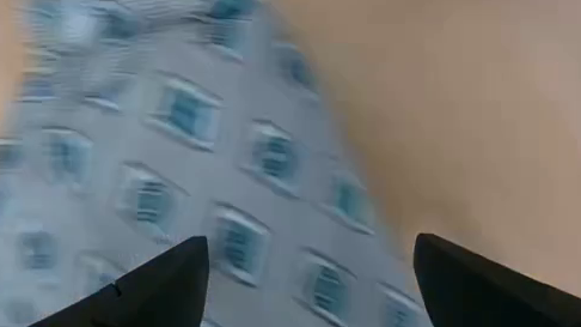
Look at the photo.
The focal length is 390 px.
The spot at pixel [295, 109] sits 13.4 centimetres from the camera.
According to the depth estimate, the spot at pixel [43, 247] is 11.7 centimetres from the camera.
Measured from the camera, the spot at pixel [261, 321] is 12.4 centimetres away.
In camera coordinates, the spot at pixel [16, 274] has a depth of 11.9 centimetres.
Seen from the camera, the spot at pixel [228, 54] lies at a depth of 12.5 centimetres.
